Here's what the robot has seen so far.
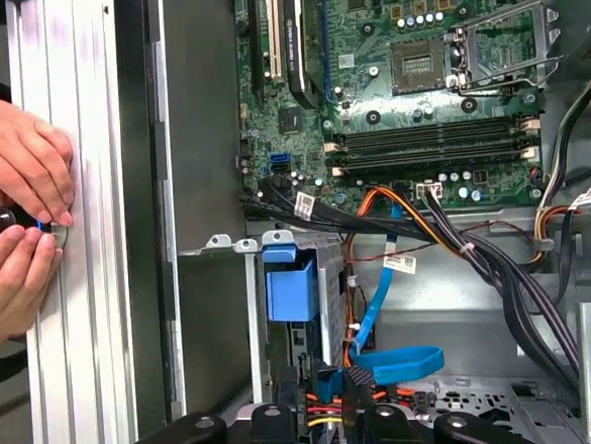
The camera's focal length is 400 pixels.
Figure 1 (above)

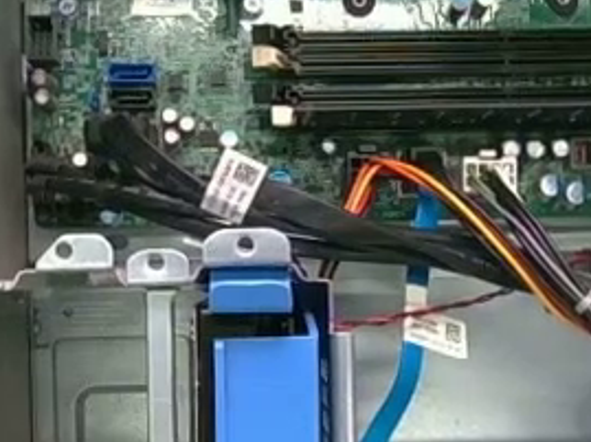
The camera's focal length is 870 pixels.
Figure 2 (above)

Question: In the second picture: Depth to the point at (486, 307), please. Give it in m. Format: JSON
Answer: {"answer_m": 0.338}

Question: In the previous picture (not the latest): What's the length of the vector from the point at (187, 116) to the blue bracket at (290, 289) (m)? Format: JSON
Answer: {"answer_m": 0.127}

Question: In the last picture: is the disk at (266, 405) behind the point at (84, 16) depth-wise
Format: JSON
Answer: {"answer": false}

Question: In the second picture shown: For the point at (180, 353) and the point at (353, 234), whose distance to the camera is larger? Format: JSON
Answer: {"answer": "point at (353, 234)"}

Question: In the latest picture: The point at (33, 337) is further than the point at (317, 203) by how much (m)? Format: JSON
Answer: {"answer_m": 0.074}

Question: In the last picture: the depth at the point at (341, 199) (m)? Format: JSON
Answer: {"answer_m": 0.318}

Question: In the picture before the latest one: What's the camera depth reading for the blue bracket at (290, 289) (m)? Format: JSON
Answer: {"answer_m": 0.210}

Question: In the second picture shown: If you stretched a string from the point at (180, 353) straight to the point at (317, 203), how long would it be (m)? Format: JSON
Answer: {"answer_m": 0.082}

